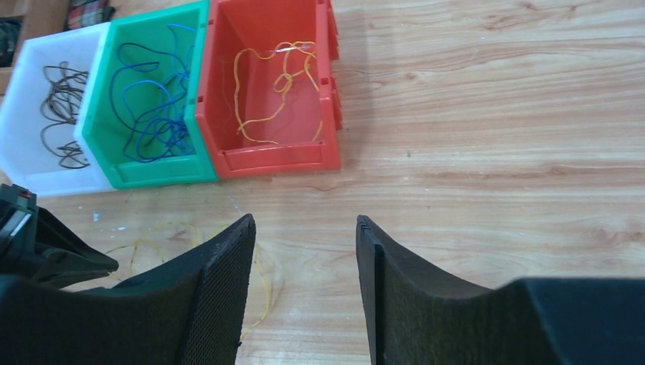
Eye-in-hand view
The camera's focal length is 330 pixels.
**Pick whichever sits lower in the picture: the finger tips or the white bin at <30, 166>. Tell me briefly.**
In the picture, the finger tips appear lower than the white bin at <30, 166>.

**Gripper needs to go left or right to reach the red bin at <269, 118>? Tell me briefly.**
Left, as far as I can tell.

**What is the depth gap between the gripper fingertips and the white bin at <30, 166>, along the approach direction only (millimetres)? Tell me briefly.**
164 mm ahead.

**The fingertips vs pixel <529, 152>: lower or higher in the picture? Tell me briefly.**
In the picture, the fingertips appear lower than pixel <529, 152>.

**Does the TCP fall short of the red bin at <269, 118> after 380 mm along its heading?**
no

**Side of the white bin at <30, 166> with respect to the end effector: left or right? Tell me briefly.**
Confirmed: left.

